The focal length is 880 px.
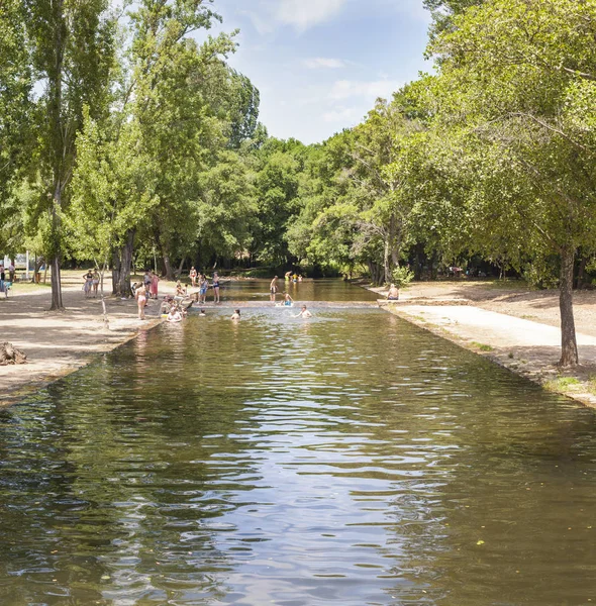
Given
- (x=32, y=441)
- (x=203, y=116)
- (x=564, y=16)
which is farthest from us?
(x=203, y=116)

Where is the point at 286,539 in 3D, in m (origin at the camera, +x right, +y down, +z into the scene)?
(-0.11, 2.26, 8.34)

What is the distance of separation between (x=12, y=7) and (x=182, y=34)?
15.3 metres

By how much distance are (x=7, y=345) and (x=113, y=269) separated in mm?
32706

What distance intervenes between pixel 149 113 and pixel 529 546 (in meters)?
44.2

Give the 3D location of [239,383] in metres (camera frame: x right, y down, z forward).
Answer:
(-1.24, 1.72, 18.72)

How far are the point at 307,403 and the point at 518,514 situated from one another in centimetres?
738

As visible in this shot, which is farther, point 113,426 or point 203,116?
point 203,116

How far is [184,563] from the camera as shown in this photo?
765cm

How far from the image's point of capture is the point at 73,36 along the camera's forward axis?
4103 cm

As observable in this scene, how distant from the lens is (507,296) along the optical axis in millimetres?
52688

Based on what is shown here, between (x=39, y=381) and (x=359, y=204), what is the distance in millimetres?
56853

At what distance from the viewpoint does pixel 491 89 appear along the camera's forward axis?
18.8m

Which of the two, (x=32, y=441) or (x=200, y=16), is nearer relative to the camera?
(x=32, y=441)

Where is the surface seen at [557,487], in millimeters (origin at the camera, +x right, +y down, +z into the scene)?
(3072, 2186, 10383)

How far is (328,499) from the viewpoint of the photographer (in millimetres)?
9805

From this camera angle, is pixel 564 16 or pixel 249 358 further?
pixel 249 358

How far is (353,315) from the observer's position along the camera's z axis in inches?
1618

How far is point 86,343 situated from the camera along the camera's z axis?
26438 mm

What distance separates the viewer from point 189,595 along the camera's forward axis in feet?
22.7

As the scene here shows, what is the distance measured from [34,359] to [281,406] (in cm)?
883

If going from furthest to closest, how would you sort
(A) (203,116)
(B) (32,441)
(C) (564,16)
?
(A) (203,116) → (C) (564,16) → (B) (32,441)

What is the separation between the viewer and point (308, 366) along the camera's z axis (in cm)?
2172
